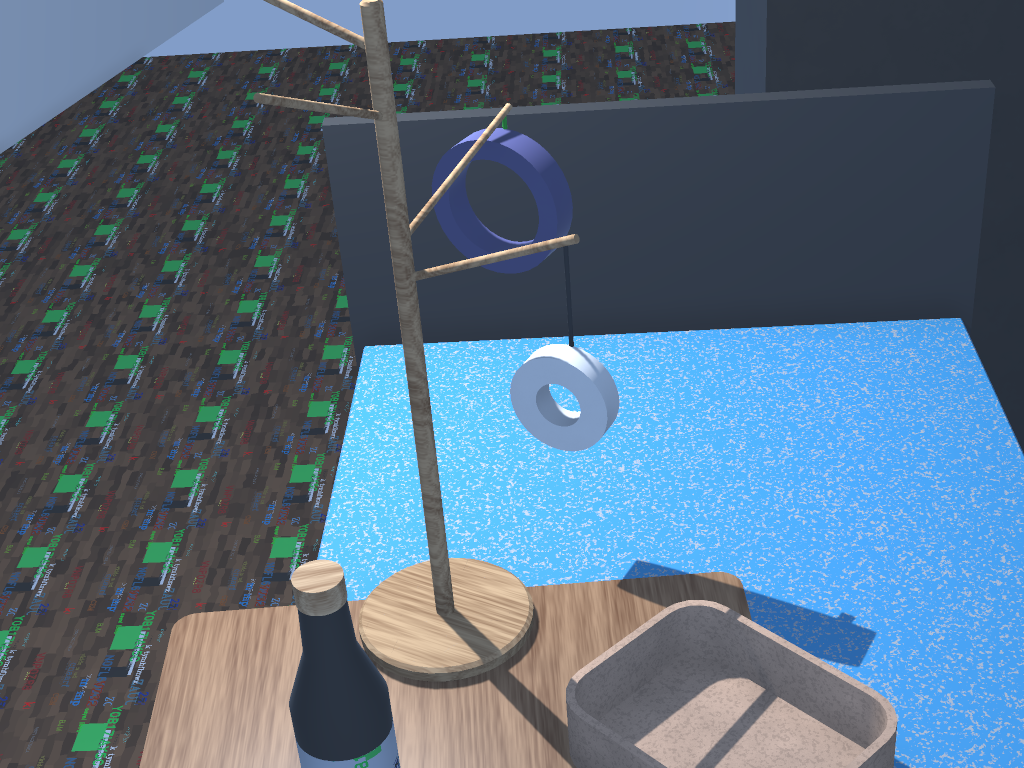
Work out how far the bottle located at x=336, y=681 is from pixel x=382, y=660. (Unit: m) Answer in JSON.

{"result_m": 0.25}

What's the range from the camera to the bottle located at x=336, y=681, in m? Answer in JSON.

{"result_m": 0.88}

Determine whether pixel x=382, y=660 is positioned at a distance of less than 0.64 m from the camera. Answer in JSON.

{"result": false}

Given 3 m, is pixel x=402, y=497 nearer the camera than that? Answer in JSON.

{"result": true}

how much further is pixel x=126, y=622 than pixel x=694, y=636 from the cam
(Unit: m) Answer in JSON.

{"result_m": 1.57}

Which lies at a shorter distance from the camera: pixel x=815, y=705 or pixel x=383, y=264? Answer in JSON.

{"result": "pixel x=815, y=705"}

